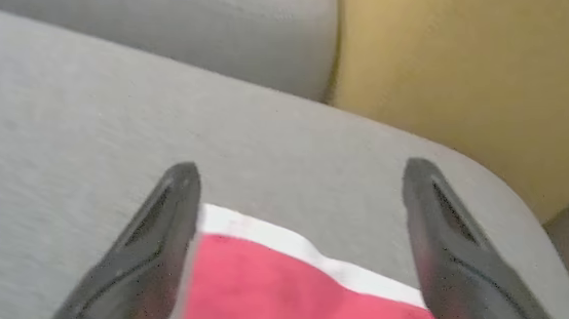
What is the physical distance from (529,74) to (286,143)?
0.240 metres

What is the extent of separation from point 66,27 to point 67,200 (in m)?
0.276

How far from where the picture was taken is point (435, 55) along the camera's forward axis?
44.1 cm

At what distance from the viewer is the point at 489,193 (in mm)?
401

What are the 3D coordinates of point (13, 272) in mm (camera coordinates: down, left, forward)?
(46, 111, 210)

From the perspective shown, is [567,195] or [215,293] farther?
[567,195]

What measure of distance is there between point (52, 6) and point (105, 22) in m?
0.046

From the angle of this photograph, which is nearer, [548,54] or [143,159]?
[143,159]

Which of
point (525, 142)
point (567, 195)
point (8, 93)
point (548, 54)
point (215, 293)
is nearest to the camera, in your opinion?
point (215, 293)

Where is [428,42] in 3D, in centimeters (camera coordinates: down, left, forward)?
(-10.3, -12.7, 43.9)

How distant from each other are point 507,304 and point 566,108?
0.449 metres

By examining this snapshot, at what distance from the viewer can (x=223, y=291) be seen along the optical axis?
192 millimetres

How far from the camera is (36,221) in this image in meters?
0.229

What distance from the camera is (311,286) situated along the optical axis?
0.206 metres

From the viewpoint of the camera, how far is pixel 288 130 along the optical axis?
0.346m

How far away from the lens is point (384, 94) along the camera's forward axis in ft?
1.613

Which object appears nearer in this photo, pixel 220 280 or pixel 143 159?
pixel 220 280

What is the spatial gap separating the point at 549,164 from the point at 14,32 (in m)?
0.493

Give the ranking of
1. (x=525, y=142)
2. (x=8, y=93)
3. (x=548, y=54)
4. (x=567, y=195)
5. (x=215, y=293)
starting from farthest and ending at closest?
(x=567, y=195) > (x=525, y=142) > (x=548, y=54) > (x=8, y=93) > (x=215, y=293)

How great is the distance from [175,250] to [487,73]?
409 mm

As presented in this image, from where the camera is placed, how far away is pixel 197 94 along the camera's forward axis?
336mm

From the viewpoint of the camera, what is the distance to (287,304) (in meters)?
0.196

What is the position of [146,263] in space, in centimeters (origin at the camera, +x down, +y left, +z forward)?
(1.6, 2.2, 8.1)
